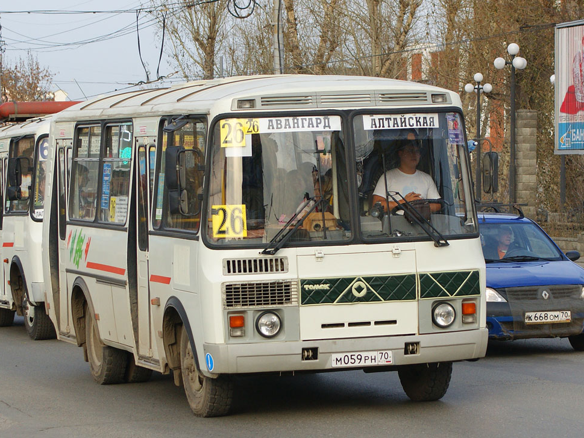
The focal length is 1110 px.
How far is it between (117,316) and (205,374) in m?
2.10

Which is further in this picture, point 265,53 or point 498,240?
point 265,53

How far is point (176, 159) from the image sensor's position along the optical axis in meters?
7.90

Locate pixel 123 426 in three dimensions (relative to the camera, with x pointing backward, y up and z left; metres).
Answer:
(-8.26, -1.55, 1.26)

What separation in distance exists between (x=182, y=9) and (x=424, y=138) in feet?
146

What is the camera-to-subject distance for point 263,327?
775 cm

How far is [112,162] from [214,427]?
302 cm

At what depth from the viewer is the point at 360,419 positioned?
26.9 ft

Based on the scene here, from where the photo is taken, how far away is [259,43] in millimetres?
51743

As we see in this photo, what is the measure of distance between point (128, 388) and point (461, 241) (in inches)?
151

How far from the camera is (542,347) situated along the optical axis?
1257 cm

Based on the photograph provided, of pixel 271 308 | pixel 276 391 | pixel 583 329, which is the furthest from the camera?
pixel 583 329

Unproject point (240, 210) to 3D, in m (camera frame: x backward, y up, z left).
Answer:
(-7.81, 0.06, 0.37)

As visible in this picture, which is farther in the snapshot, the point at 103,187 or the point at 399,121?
the point at 103,187

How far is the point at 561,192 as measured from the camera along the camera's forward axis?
36.9 metres

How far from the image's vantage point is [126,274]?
370 inches

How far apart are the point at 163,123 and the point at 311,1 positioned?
37823mm

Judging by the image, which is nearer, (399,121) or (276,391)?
(399,121)

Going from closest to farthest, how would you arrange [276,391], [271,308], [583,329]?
[271,308], [276,391], [583,329]

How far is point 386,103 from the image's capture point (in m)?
8.21

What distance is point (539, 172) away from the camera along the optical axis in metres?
40.5

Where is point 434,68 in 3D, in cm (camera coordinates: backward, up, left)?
(-4506, 611, -582)

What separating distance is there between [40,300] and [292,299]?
7.39m
